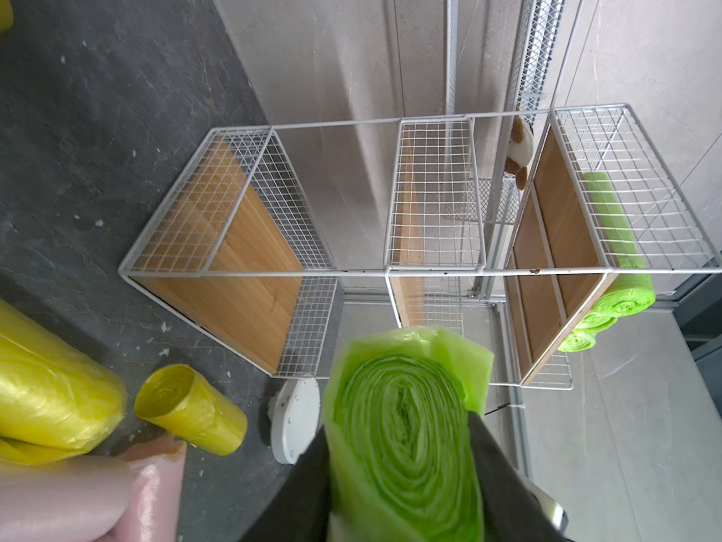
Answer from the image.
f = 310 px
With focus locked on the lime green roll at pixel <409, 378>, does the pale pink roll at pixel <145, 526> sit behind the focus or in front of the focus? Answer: Behind the focus
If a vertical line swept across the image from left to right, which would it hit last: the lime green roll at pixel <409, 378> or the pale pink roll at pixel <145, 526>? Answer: The lime green roll
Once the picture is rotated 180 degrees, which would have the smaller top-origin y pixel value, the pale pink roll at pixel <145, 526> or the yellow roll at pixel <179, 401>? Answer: The pale pink roll
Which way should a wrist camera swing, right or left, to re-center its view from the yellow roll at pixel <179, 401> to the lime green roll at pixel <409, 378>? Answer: Right
